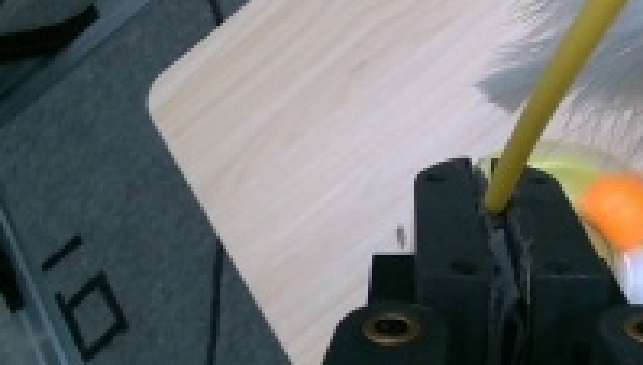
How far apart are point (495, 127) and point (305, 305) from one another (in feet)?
0.586

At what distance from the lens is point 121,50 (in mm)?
1429

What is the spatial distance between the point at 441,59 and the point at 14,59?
1.177 meters

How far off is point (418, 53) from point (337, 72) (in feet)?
0.202

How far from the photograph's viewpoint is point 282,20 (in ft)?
1.771

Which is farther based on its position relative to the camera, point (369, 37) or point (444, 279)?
point (369, 37)

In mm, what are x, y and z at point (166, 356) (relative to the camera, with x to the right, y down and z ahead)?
(-263, 304, 1268)

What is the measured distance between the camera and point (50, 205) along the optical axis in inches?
56.28

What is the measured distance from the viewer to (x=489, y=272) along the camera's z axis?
85 millimetres

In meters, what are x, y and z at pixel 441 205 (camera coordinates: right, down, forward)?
(0.019, 0.004, 0.110)

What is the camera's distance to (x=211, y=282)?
1.255 m

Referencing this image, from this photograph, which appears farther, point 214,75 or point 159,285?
point 159,285

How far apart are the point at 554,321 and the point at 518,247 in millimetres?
14

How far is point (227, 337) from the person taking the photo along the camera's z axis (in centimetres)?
122.5

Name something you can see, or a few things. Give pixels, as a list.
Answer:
- orange ball (621, 205)
- wire (609, 4)

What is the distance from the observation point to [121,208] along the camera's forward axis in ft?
4.467

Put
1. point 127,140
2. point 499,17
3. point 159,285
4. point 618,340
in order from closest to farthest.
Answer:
point 618,340
point 499,17
point 159,285
point 127,140

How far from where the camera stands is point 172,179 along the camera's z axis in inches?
52.14
